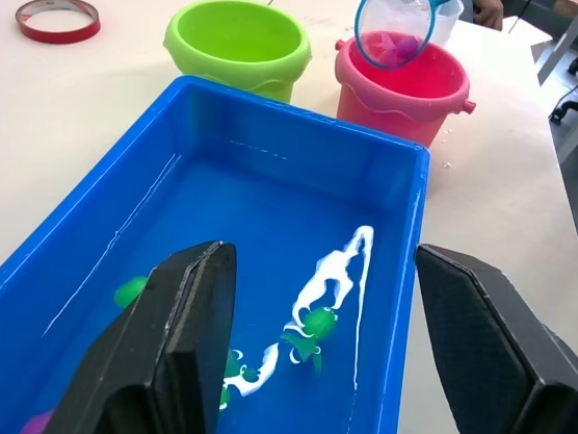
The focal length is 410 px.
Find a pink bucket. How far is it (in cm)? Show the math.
Pixel: (405, 101)
Opposite edges: (341, 89), (467, 97)
Size in pixels = √((467 − 341)² + (97 − 89)²) = 126 px
Actual size ≈ 10.2 cm
Depth = focal length × actual size ÷ size in pixels = 410 × 10.2 ÷ 126 = 33.2 cm
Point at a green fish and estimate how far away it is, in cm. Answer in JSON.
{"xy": [320, 321], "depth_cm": 23.9}
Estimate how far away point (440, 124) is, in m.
0.336
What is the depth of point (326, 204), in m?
0.316
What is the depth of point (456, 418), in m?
0.073
